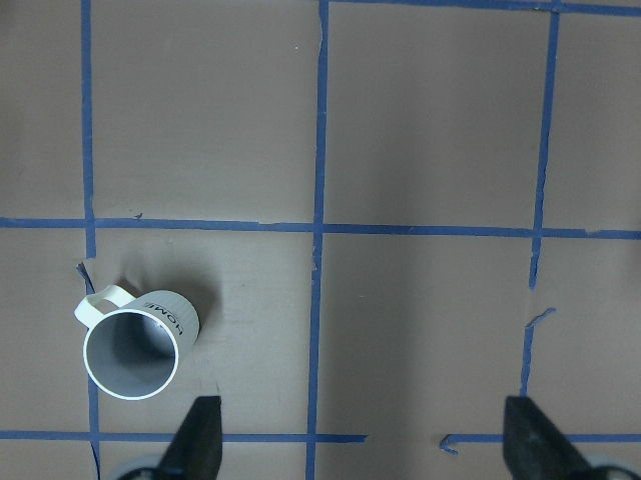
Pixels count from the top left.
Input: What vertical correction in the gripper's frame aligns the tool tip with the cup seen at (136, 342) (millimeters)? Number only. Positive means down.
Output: 91
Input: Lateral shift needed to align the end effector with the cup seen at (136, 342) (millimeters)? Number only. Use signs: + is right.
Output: -218
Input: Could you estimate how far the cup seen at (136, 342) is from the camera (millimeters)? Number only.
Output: 505
